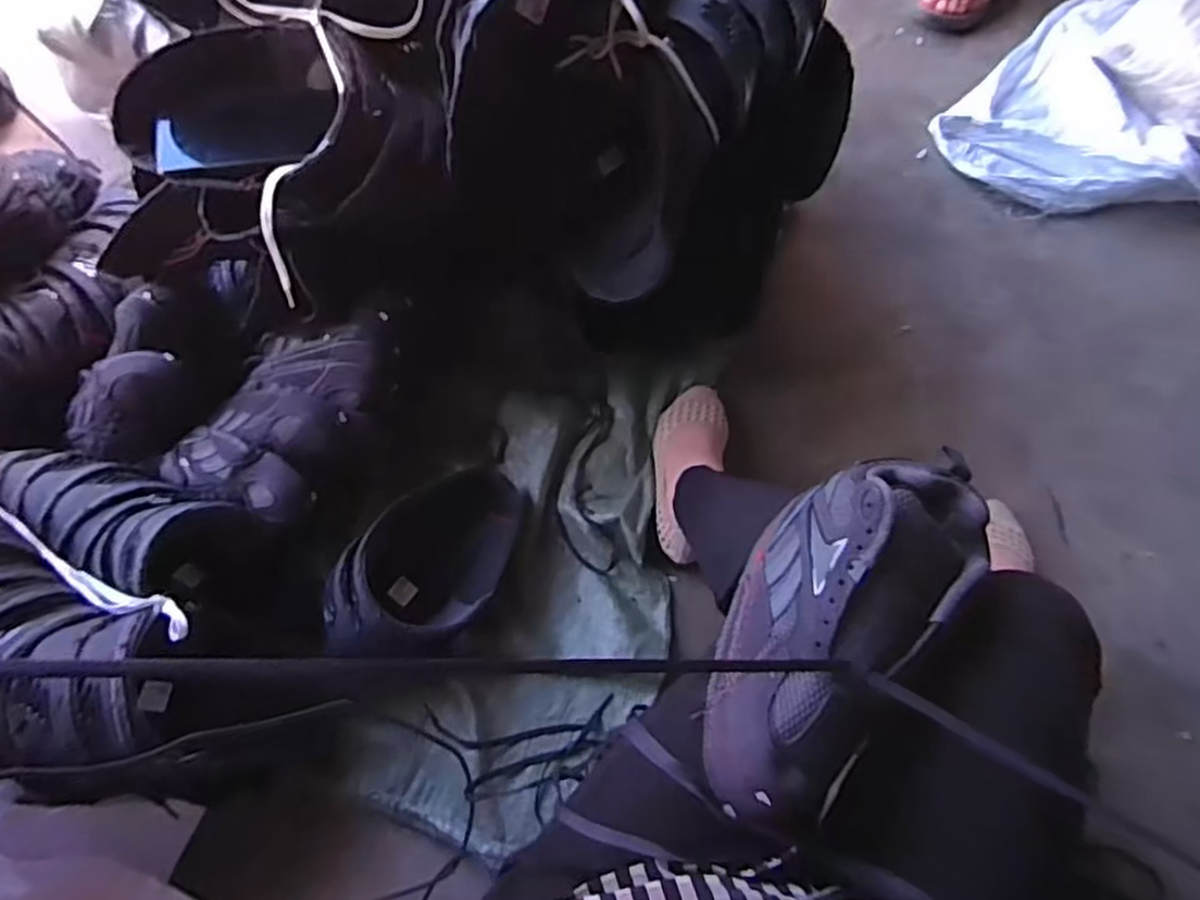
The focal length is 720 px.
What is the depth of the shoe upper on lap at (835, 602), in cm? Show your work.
Edge pixels: (949, 448), (717, 799)
Actual size ≈ 26.5 cm
Size in pixels = √((949 - 717)² + (799 - 448)²) = 421 px
Depth = focal length × actual size / size in pixels = 720 × 26.5 / 421 = 45.3 cm
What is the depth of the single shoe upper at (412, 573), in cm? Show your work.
Edge pixels: (326, 654), (505, 475)
Actual size ≈ 29.2 cm
Size in pixels = √((505 - 326)² + (654 - 475)²) = 253 px
Depth = focal length × actual size / size in pixels = 720 × 29.2 / 253 = 83.1 cm
